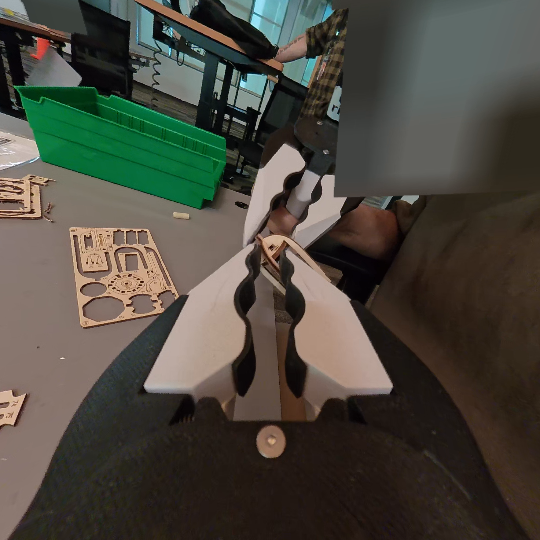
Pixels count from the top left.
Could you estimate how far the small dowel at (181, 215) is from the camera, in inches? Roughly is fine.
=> 17 inches
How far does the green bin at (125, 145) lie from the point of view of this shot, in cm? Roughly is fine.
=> 40 centimeters
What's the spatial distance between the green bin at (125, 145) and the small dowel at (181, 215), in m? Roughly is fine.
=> 0.14 meters
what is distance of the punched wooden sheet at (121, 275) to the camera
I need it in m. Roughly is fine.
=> 0.28 meters
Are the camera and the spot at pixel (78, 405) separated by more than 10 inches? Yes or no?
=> No
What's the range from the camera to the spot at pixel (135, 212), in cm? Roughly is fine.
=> 40 centimeters
